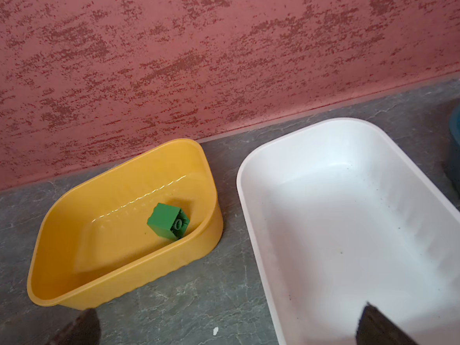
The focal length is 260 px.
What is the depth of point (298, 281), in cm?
27.1
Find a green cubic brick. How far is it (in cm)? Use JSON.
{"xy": [168, 221], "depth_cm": 33.4}
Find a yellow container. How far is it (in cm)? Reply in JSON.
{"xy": [100, 253], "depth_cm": 37.8}
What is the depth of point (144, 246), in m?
0.361
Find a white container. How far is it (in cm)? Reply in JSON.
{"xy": [358, 232], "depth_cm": 28.2}
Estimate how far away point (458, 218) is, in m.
0.202
